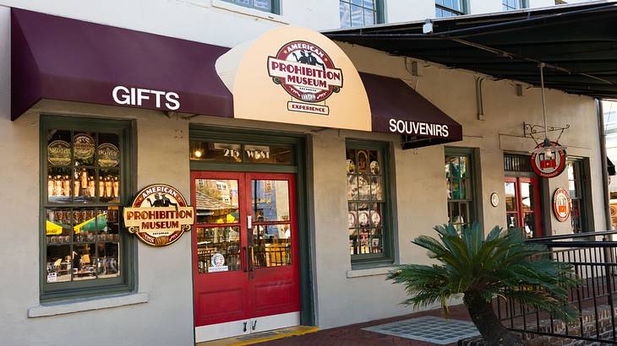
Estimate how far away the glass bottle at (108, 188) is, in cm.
700.8
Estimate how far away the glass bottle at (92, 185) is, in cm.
690.2
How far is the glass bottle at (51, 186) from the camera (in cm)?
659.0
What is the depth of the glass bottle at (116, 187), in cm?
706.6
